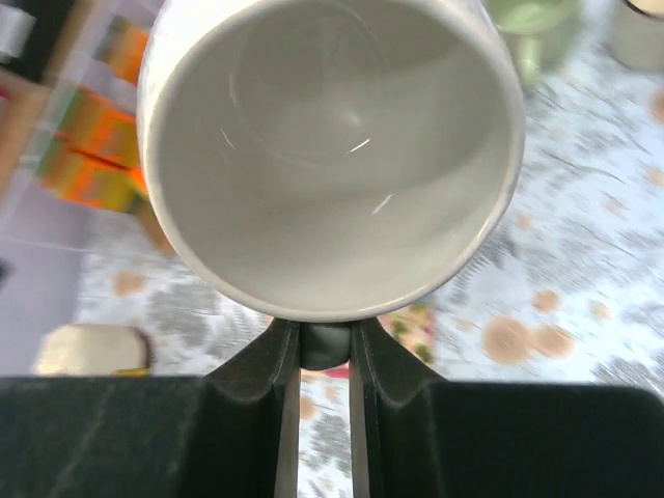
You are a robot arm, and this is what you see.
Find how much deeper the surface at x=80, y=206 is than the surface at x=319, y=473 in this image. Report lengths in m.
0.298 m.

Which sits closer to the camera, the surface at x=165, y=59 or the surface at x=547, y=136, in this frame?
The surface at x=165, y=59.

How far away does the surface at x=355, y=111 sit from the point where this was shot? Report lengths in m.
0.117 m.

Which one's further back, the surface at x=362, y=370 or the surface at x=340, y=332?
The surface at x=340, y=332.

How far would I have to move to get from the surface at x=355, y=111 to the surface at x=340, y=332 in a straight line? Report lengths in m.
0.064 m.

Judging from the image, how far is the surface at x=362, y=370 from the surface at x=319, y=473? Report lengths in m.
0.468 m.

